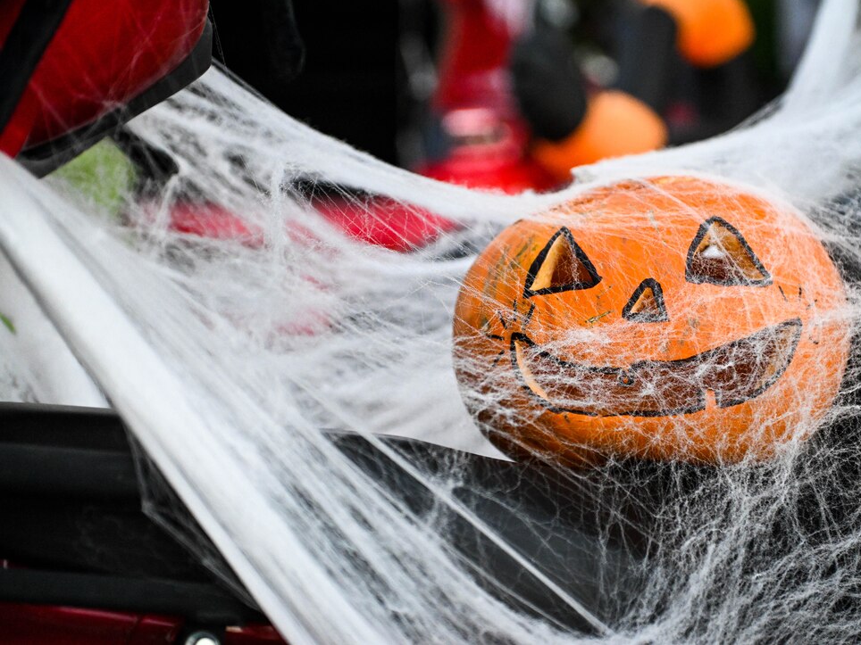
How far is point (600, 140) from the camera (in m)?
4.307
